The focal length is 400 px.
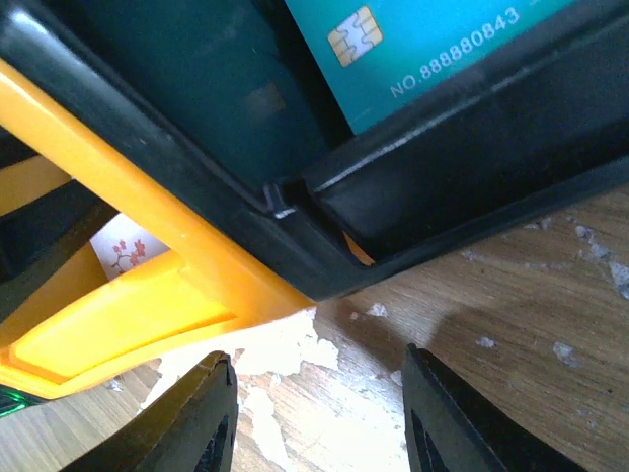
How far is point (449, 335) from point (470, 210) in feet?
0.15

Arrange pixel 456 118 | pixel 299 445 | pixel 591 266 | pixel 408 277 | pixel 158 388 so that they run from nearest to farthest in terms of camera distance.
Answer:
pixel 456 118 < pixel 591 266 < pixel 408 277 < pixel 299 445 < pixel 158 388

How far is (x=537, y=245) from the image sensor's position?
85mm

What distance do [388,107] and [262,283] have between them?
0.156ft

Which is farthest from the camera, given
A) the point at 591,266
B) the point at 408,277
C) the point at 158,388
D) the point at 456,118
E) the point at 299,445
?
the point at 158,388

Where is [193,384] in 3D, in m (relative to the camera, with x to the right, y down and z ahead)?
(-0.023, 0.028, 0.075)

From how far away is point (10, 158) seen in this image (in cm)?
11.6

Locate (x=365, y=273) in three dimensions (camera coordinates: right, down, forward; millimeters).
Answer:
(9, 7, 70)

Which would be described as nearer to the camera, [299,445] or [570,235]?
[570,235]

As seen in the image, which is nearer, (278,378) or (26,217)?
(26,217)

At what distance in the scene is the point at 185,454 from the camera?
6.6 cm

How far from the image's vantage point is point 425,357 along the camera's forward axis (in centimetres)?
8.7

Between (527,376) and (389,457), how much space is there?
1.72 inches

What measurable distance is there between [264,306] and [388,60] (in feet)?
0.19

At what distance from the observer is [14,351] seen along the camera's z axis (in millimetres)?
124

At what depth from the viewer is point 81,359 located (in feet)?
0.39

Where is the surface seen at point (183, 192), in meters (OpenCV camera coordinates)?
(-0.020, -0.006, 0.059)

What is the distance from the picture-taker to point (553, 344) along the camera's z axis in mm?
84

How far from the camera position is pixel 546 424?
0.09 meters

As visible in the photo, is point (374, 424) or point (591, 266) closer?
point (591, 266)

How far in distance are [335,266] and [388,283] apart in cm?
4.0

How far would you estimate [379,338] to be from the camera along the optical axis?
10.7cm
